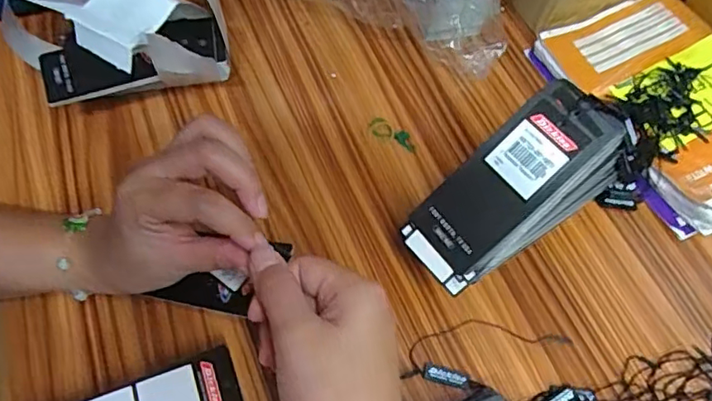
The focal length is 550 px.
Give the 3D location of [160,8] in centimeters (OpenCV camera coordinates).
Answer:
(-12.7, -12.4, 35.6)

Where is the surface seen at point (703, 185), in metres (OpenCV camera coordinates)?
(0.259, -0.011, 0.406)

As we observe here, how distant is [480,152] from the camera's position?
0.323m

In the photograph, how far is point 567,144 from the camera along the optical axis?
0.999 feet

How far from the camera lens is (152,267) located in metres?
0.297

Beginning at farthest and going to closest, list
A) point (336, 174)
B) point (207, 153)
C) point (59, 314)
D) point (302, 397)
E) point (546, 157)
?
point (336, 174)
point (59, 314)
point (546, 157)
point (207, 153)
point (302, 397)

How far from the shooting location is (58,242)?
12.41 inches

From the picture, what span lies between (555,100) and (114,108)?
32.3 cm

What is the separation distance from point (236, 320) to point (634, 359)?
0.837 feet

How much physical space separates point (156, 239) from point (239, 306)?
63mm

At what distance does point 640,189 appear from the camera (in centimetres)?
40.4

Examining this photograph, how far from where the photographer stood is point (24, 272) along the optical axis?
32.0cm

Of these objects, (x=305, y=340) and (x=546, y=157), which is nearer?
(x=305, y=340)

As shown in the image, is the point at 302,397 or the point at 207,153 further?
the point at 207,153

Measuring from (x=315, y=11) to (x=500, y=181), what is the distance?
247 mm

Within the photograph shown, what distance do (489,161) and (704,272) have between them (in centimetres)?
19.4

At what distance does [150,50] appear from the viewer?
13.96 inches

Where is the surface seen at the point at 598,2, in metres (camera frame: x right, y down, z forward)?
(0.212, -0.173, 0.477)

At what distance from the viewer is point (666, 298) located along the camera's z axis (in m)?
0.374

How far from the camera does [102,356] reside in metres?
0.340

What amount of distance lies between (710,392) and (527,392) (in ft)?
0.379

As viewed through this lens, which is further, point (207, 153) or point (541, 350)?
point (541, 350)

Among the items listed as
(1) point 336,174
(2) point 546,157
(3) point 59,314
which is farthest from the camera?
(1) point 336,174
